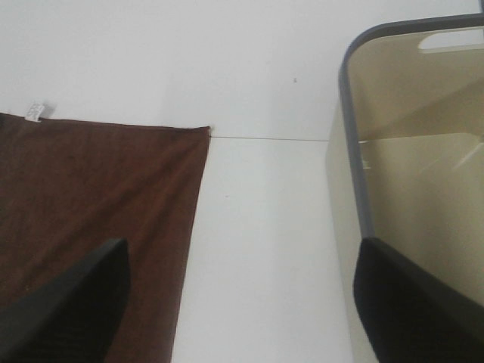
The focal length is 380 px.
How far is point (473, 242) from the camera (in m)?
0.44
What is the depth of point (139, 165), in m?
0.51
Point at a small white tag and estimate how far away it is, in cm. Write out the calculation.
Position in the image: (35, 109)
Endpoints: (31, 121), (38, 103)
Size in the image = sqrt((38 - 31)**2 + (121 - 103)**2) = 19 px
Actual size ~ 2.8 cm
Distance from the camera = focal length * actual size / size in the image = 380 * 2.8 / 19 = 56.0 cm
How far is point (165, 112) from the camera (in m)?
0.54
